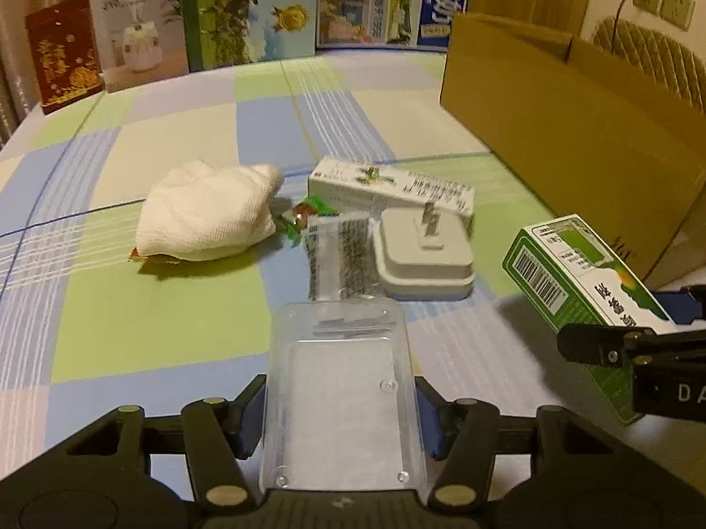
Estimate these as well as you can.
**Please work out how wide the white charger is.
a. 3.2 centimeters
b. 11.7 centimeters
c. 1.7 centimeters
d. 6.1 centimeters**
d

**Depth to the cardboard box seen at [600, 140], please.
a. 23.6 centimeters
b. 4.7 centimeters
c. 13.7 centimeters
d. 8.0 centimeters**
a

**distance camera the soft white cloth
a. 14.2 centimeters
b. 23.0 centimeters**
b

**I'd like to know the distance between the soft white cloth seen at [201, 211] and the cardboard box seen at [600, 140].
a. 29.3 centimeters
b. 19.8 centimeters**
a

